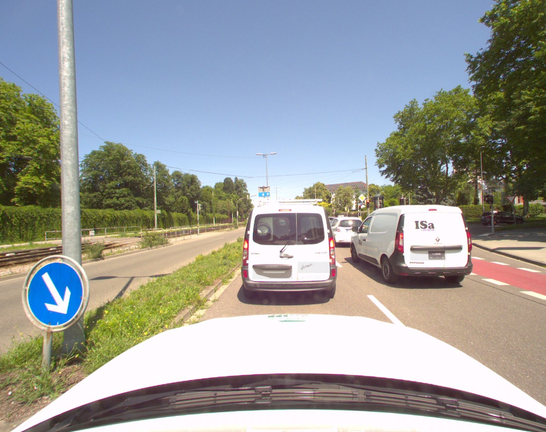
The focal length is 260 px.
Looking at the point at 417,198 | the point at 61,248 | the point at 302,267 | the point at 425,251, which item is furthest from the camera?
the point at 417,198

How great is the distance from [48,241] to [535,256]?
32.4 meters

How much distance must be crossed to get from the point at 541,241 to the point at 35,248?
29146 mm

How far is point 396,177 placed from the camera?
4270 cm

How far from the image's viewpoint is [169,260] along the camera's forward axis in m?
10.2

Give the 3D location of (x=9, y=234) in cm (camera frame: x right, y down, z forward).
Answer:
(-2049, 147, 2112)

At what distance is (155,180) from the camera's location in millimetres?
43685

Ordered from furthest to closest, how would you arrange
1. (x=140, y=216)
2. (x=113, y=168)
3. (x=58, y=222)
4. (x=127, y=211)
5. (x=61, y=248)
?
1. (x=113, y=168)
2. (x=140, y=216)
3. (x=127, y=211)
4. (x=58, y=222)
5. (x=61, y=248)

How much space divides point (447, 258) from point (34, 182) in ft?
99.4

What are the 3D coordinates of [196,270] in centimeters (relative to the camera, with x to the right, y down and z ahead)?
(-200, 140, 685)

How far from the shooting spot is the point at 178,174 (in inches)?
2650

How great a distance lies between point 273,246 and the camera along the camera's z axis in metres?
4.50

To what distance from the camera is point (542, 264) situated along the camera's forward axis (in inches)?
284

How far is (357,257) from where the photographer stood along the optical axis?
330 inches

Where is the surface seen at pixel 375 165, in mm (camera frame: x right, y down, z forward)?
(16227, -7829, 40094)

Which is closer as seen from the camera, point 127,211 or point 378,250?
point 378,250

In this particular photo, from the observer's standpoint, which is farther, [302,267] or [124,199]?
[124,199]

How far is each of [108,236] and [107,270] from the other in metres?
25.3

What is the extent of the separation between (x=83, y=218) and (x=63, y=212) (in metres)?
2.53

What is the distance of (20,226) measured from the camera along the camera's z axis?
22.0m

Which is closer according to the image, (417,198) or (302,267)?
(302,267)

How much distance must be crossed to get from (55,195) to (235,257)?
2660 cm

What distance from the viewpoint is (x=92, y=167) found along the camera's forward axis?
45.5 meters
